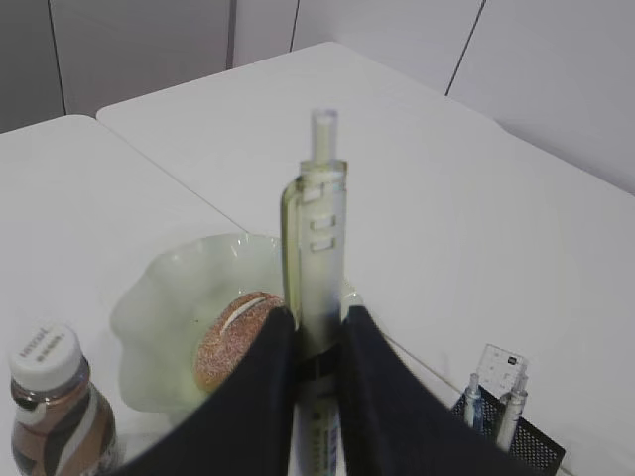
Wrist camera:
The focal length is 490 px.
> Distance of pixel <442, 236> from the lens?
653 mm
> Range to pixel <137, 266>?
512 mm
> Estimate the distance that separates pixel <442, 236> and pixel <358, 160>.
186 mm
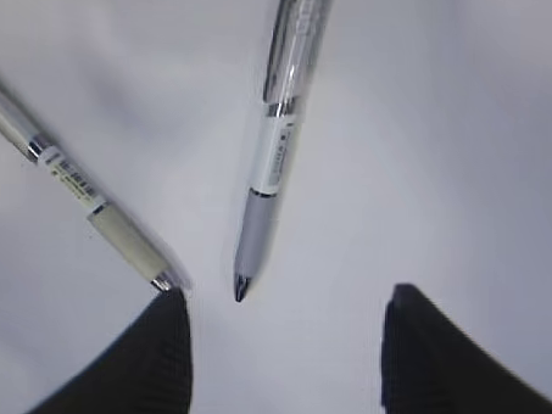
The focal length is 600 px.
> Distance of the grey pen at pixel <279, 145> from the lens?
228 mm
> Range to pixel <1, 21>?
255 mm
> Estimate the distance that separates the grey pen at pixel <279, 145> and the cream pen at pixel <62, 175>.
100 mm
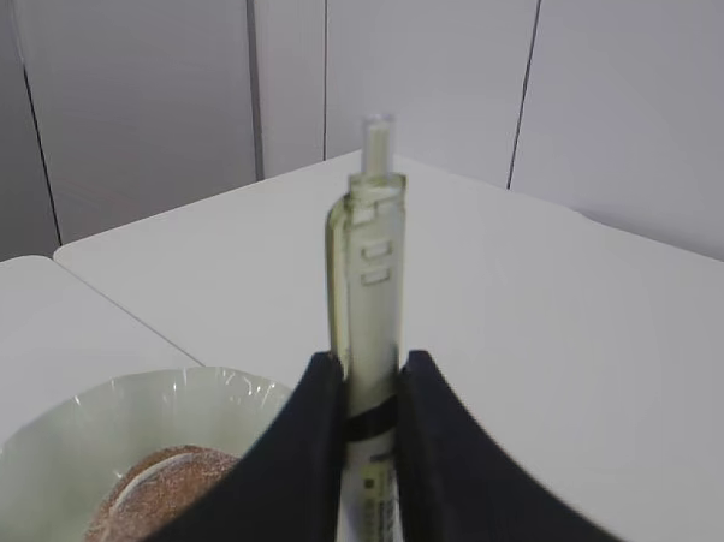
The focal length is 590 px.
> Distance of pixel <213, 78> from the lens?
1193 mm
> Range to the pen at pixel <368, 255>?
104 mm
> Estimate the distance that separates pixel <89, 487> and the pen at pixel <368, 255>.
378 mm
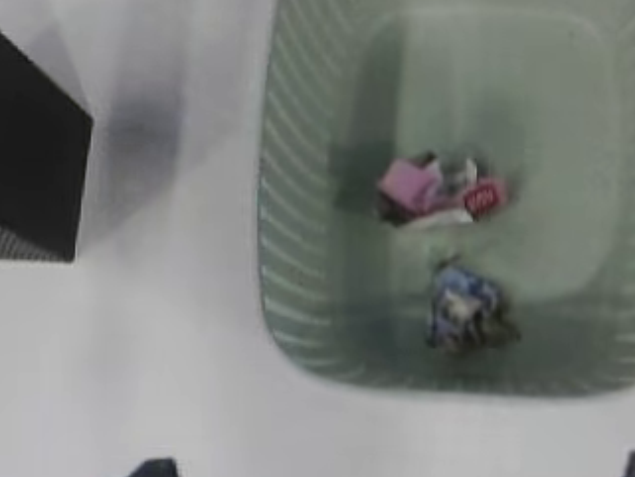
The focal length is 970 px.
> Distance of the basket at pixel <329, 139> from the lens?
434 mm
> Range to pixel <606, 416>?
393 mm
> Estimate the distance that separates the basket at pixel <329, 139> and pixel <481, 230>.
79 mm
